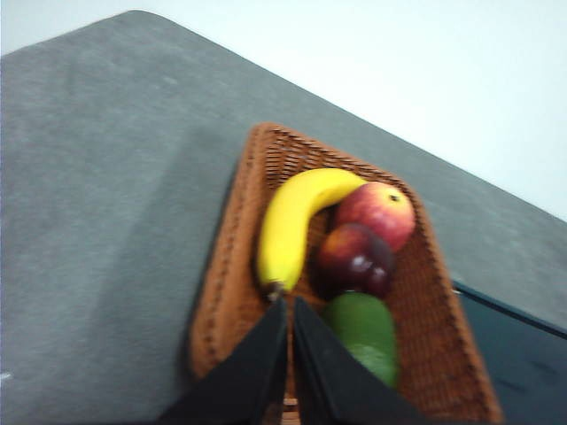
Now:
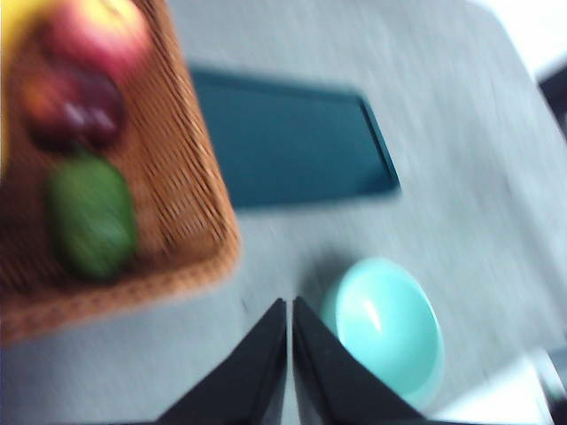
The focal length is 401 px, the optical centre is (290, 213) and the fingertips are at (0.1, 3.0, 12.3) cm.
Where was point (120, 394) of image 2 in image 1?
out of view
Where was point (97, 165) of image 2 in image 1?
[373, 300]
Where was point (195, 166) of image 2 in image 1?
[453, 343]
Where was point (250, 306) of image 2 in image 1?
out of view
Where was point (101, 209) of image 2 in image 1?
[374, 333]
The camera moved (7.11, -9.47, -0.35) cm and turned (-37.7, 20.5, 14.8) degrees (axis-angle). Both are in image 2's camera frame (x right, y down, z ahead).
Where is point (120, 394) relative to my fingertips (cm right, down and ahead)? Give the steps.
In image 1: out of view, so can't triangulate
Estimated depth: about 27.0 cm
Right of the camera = (x - centre x) * depth / focal length = (120 - 290) * 27.0 / 401 = -11.4 cm
Down from the camera = (y - centre y) * depth / focal length = (394 - 213) * 27.0 / 401 = 12.2 cm
Offset = (right, down, depth) - fingertips = (-11.4, 12.2, 27.0) - (0.1, 3.0, 12.3) = (-11.5, 9.2, 14.7) cm
Between the fingers? no
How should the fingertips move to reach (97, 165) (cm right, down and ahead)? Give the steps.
In image 1: (373, 300)
Lens distortion: small
Corrected for the turn = (373, 300) rotated by (37.7, -20.5, -14.8) degrees = (208, 16)
Parallax in y = 16 - 165 = -149 px
Pixels from centre = 16 - 213 = -197 px
Depth = (focal length * move down - pixels from centre * move ahead) / parallax = (401 * (-9.47) - (-197) * (-0.35)) / (-149) = (-3797.47 - 68.95) / (-149) = -3866.42 / (-149) = 25.9 cm
Right of the camera = (x - centre x) * depth / focal length = (97 - 290) * 25.9 / 401 = -12.5 cm
Down from the camera = (y - centre y) * depth / focal length = (165 - 213) * 25.9 / 401 = -3.1 cm
Offset = (right, down, depth) - fingertips = (-12.5, -3.1, 25.9) - (0.1, 3.0, 12.3) = (-12.6, -6.1, 13.6) cm
Between the fingers? no
